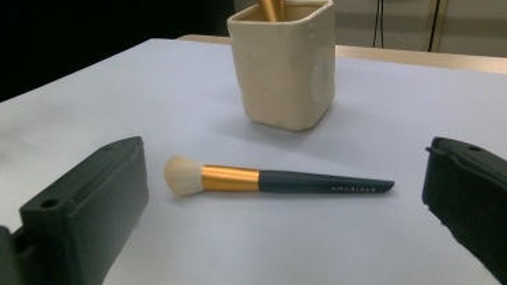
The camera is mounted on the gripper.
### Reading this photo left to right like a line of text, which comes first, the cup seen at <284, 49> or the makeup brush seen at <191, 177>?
The makeup brush.

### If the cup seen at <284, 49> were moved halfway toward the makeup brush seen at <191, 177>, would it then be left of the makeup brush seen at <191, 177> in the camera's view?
No.

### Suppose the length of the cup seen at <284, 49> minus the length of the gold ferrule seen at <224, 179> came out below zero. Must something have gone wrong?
Yes.

